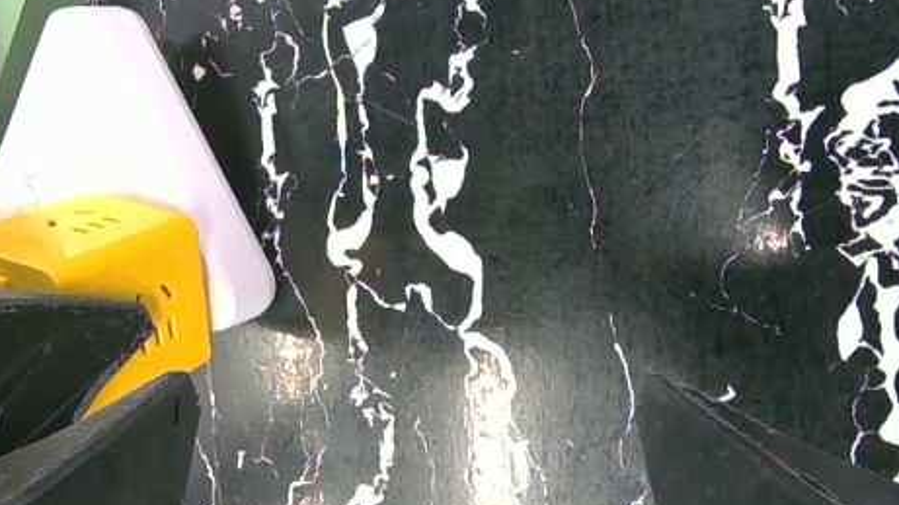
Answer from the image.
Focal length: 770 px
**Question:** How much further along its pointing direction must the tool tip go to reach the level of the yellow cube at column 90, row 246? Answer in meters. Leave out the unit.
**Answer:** 0.083

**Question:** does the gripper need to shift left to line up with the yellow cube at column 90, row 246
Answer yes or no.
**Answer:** Yes.

